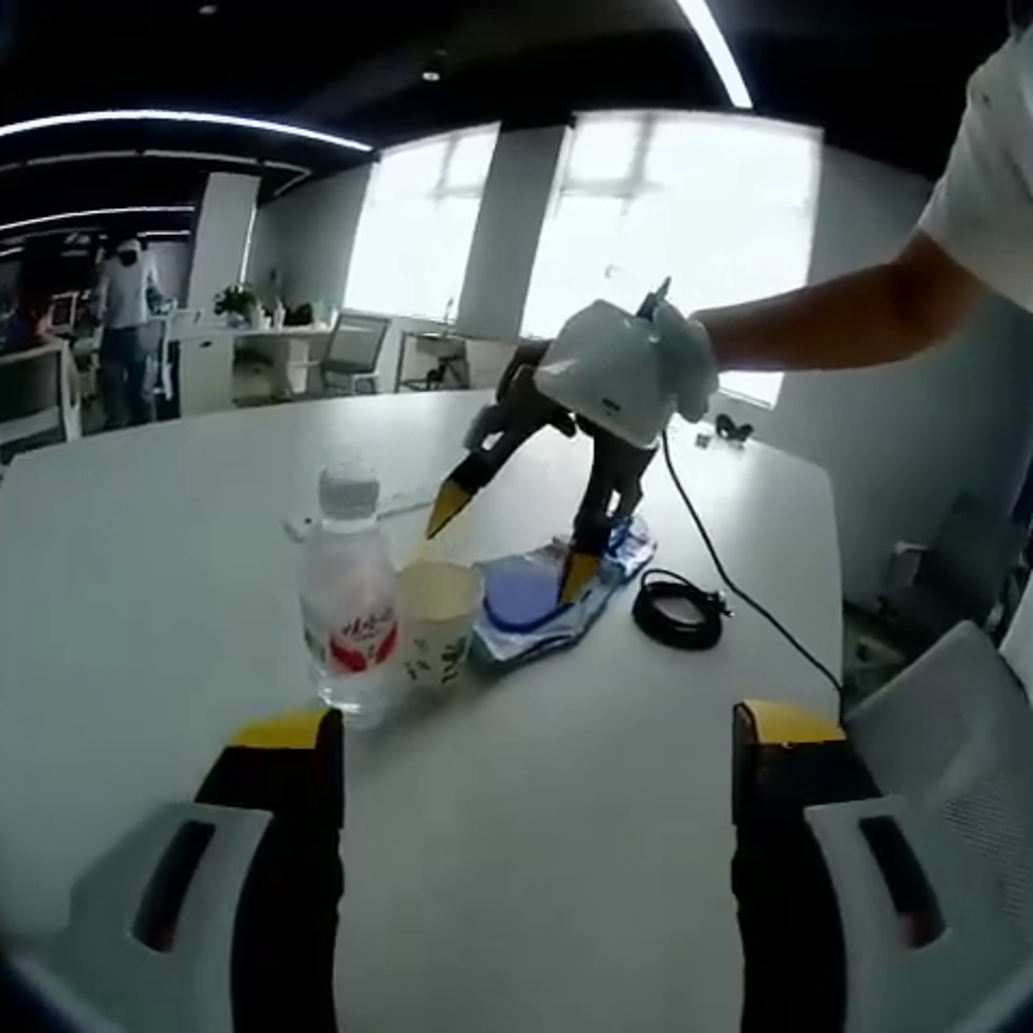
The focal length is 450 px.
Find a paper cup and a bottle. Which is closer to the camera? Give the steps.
Paper cup: pixel (435, 592), depth ≈ 30.9 cm
Bottle: pixel (345, 560), depth ≈ 22.2 cm
Comparison: 22.2 < 30.9
Closer to the camera: bottle
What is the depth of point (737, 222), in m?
2.071
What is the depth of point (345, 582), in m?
0.223
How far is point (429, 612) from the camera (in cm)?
28.9
